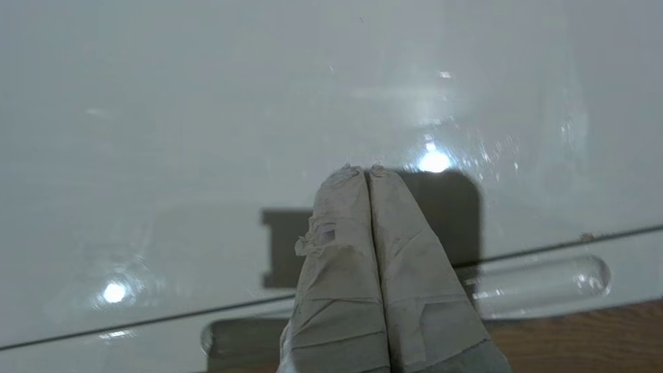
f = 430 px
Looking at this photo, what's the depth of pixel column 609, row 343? 0.639 m
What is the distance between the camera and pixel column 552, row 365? 0.651 m
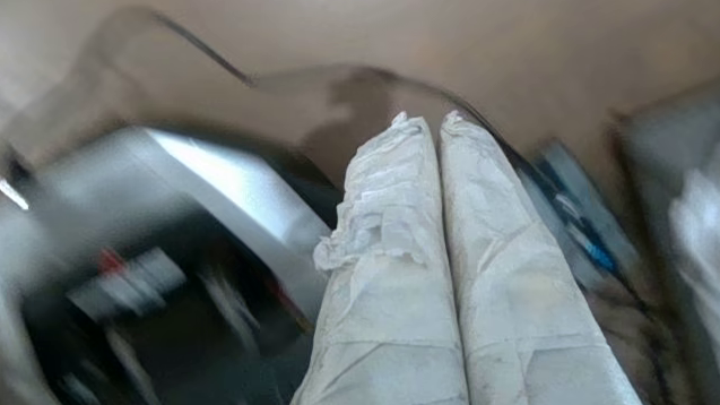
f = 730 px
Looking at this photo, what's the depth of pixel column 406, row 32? 1.019 m
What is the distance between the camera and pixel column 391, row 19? 1.013 m
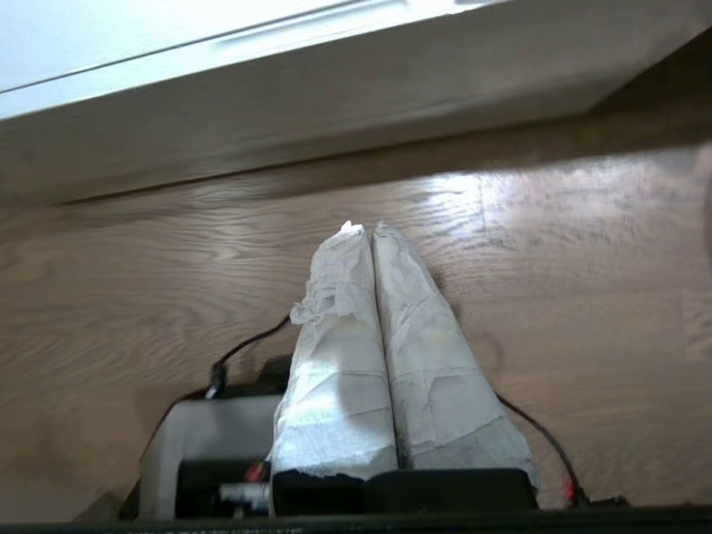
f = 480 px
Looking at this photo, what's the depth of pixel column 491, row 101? 0.561 m
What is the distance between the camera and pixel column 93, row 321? 1.034 m
